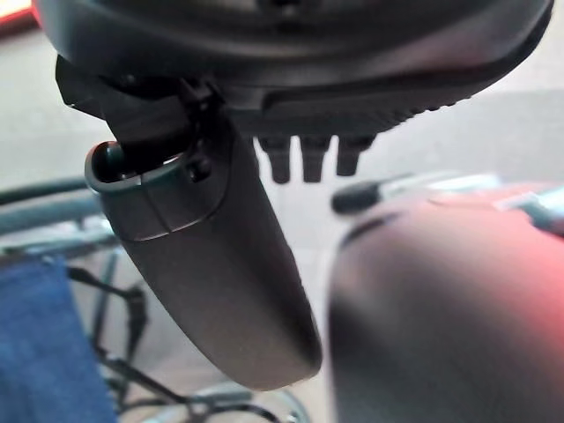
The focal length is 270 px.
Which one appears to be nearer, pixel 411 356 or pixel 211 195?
pixel 211 195

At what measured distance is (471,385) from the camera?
8.0 cm

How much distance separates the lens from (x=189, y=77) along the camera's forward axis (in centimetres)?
5.1

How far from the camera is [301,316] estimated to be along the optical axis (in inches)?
2.73

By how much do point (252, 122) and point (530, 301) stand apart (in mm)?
110

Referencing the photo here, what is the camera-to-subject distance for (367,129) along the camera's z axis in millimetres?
79

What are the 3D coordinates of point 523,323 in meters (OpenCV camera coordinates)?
(0.077, 0.033, 0.084)

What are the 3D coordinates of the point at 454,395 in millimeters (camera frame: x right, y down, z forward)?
(68, 69, 104)

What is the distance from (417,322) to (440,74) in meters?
0.123

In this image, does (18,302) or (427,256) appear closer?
(427,256)

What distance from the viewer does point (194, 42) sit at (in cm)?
4.2

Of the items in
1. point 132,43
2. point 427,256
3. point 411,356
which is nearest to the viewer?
point 132,43

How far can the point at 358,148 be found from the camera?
0.458ft

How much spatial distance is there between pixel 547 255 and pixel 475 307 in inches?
1.75

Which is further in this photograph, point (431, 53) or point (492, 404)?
point (492, 404)

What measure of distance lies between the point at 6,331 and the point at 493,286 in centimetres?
52.1

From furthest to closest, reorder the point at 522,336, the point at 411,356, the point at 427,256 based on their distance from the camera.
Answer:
the point at 427,256
the point at 411,356
the point at 522,336

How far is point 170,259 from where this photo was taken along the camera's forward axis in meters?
0.058

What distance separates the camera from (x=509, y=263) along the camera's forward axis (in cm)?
10.8

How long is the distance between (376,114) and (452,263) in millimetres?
83

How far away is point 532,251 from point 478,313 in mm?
53

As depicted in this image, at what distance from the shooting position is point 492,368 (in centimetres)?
7.8

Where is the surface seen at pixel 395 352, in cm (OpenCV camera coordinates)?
(5.8, 6.7, 13.6)
